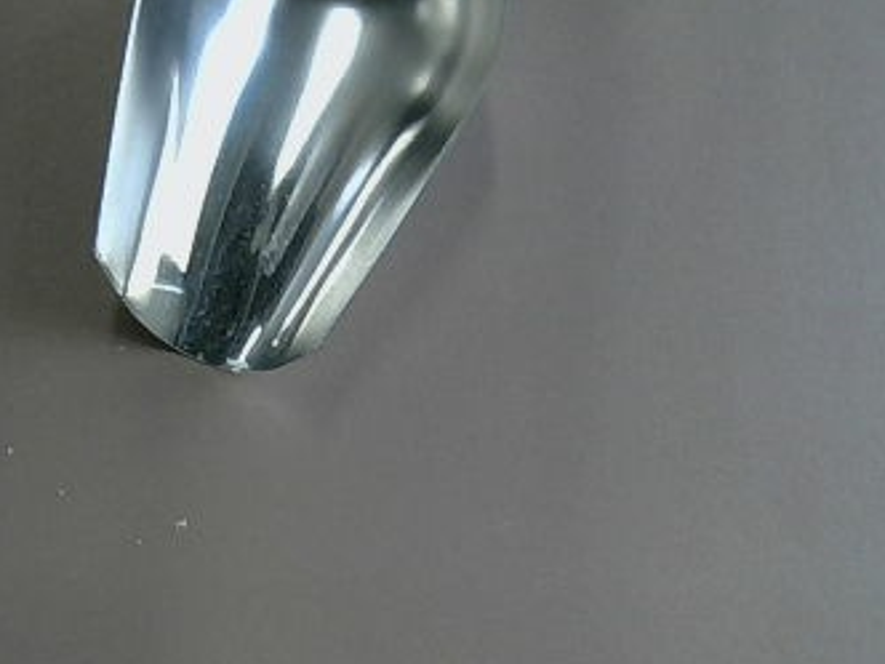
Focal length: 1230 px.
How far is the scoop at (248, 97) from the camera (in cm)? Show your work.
Real size: about 9.1 cm
Edge pixels: (121, 72), (451, 138)
Size in the image = sqrt((451 - 121)^2 + (138 - 72)^2) = 337 px
Distance = focal length * real size / size in the image = 1230 * 9.1 / 337 = 33.2 cm
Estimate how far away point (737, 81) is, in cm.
36.7
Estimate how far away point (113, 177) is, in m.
0.334
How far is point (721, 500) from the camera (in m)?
0.356
